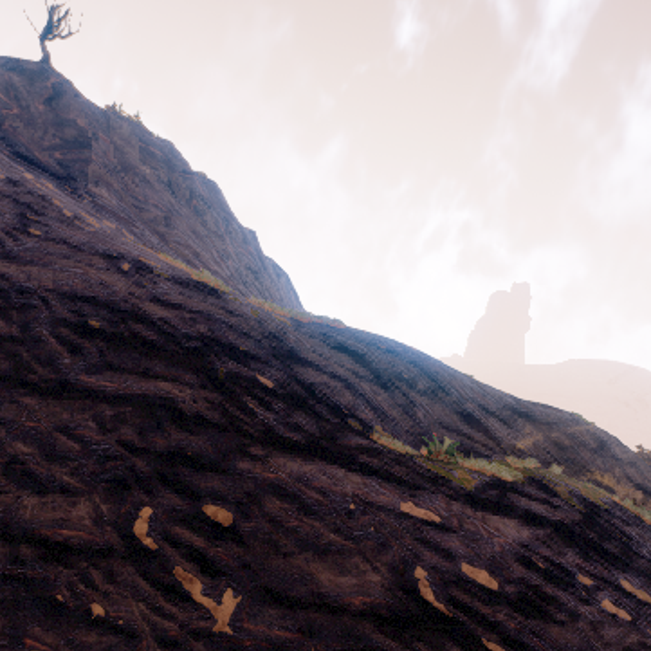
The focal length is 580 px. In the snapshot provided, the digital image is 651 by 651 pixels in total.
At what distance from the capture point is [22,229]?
42.2ft

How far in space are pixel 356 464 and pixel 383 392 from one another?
13.5 feet

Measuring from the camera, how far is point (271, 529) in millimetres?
6042

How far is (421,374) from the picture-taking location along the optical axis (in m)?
13.8

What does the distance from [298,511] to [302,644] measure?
6.60 feet

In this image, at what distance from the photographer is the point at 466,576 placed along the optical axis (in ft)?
20.3

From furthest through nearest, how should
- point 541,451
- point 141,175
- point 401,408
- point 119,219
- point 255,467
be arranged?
point 141,175
point 119,219
point 541,451
point 401,408
point 255,467

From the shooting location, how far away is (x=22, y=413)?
686cm

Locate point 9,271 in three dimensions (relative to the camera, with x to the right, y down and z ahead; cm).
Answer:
(-591, -96, 1059)

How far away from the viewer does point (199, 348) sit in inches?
389

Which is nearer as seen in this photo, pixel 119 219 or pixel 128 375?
pixel 128 375

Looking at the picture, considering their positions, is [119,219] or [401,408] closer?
[401,408]

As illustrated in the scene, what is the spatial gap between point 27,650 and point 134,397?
14.4ft

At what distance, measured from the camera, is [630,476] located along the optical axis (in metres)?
15.1

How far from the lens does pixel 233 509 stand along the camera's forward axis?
6183mm

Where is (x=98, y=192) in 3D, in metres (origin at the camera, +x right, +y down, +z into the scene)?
(-9.73, -5.50, 24.90)

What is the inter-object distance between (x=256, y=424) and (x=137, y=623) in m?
3.99

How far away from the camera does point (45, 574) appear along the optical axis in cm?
451

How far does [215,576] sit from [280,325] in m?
8.01

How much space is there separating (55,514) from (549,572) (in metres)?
5.70

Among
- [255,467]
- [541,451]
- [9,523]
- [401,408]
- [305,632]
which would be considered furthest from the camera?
[541,451]

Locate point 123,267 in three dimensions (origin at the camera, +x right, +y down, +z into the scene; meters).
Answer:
(-4.46, -1.20, 12.65)

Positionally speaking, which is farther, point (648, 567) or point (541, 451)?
point (541, 451)
